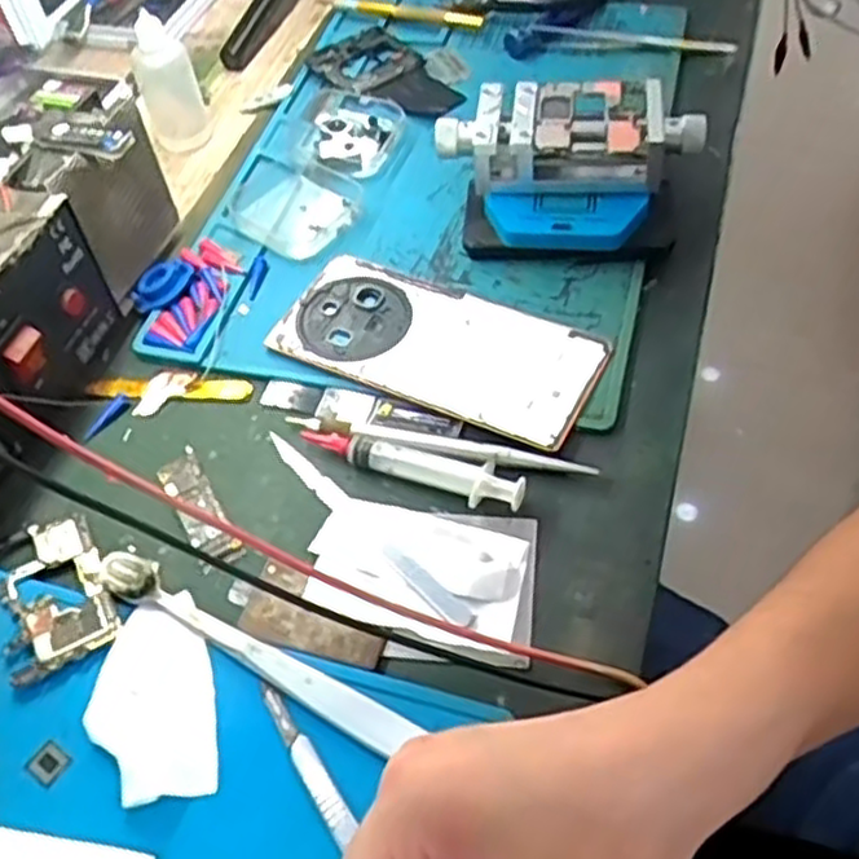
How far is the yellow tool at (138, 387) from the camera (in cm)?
44.5
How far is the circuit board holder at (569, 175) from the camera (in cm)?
47.8
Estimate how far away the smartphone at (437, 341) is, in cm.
44.4
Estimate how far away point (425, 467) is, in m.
0.392
